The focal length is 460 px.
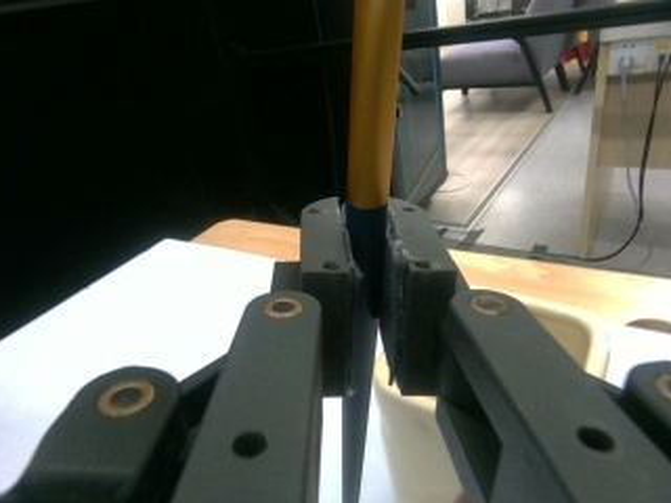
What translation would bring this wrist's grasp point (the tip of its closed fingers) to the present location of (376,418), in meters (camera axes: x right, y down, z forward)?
(0.020, 0.104, 0.190)

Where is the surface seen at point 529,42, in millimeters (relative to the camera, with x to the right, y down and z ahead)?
(1281, -1380, 3021)

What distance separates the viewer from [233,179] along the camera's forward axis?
5.261 feet

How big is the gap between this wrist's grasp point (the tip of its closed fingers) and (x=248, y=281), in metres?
0.387

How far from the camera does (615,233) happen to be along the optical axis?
5.543 ft

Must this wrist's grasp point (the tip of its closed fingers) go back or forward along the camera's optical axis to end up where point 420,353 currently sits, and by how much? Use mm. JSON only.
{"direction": "back", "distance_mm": 28}

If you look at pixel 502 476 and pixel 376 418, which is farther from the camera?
pixel 376 418

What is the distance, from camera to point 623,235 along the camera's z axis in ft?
5.483

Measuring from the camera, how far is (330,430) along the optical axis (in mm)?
301

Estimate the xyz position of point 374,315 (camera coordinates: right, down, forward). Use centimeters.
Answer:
(0.9, 1.4, 10.4)

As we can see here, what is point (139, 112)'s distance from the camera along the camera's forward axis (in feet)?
4.210

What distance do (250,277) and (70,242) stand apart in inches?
34.53

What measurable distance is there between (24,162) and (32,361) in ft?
2.614

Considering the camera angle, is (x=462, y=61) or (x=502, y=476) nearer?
(x=502, y=476)

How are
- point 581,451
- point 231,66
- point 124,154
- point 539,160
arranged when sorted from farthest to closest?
1. point 539,160
2. point 231,66
3. point 124,154
4. point 581,451

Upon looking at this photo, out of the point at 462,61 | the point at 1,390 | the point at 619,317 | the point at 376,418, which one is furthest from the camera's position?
the point at 462,61

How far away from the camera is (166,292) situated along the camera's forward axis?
1.639 ft

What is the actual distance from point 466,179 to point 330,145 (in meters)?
1.186

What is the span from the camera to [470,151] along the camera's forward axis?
9.018ft

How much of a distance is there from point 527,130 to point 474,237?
4.500ft

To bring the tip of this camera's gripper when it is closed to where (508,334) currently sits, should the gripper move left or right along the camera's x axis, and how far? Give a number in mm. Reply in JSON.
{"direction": "right", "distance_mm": 19}

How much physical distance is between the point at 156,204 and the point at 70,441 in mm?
1429

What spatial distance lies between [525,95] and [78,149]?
3421 millimetres

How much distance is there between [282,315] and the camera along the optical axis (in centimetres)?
7.2

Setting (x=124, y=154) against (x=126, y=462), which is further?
(x=124, y=154)

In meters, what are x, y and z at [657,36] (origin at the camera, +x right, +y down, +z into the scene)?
(0.825, -0.552, 1.177)

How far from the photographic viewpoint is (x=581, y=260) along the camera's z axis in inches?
63.17
